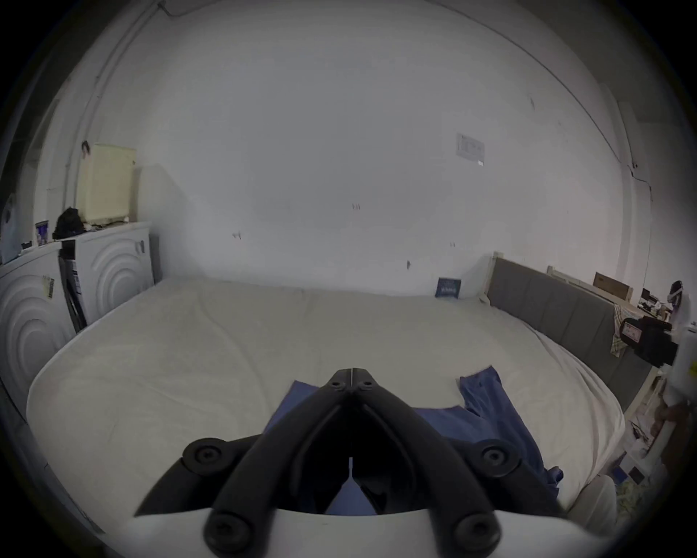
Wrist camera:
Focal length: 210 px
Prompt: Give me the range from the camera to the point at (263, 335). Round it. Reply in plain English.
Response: It's about 61 cm away.

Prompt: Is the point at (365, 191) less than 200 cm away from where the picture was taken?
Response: yes

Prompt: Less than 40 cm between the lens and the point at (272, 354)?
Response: no

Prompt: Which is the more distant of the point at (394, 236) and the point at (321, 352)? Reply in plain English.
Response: The point at (394, 236) is the more distant one.

